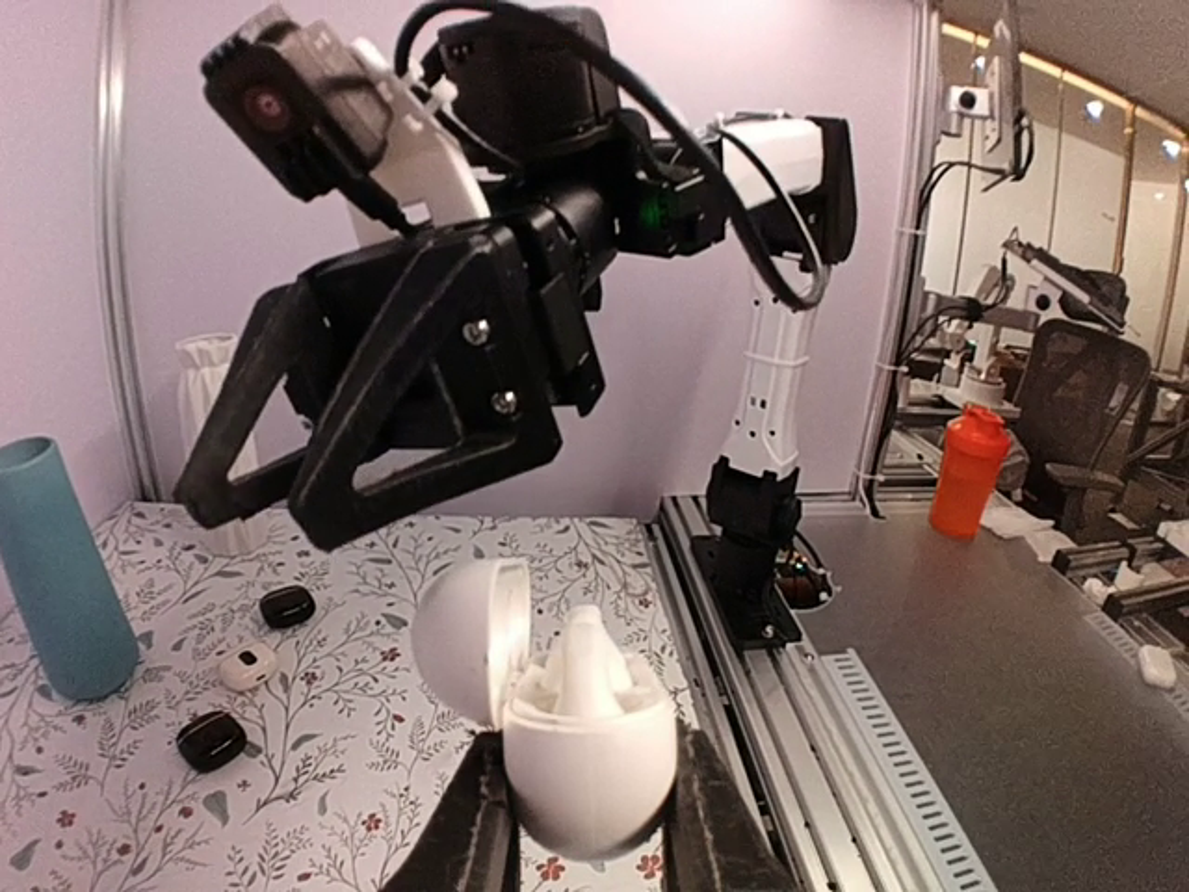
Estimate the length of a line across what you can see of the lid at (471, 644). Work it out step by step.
Real span ≈ 1.7 cm
Edges: (413, 644), (530, 644)
Span in pixels = 530 - 413 = 117 px
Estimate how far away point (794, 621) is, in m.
0.57
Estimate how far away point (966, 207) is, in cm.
326.2
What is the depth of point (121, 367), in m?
0.69
